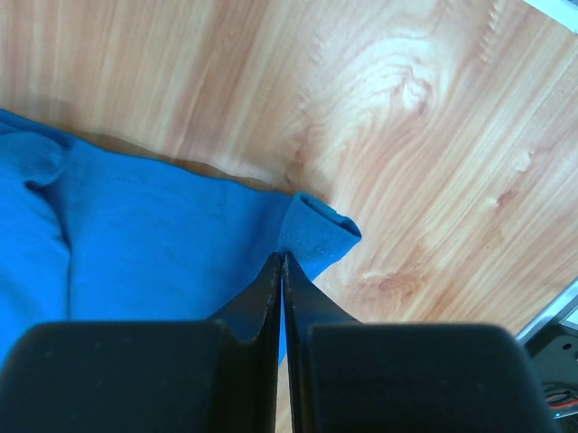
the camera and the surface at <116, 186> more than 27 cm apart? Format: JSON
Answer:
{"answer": false}
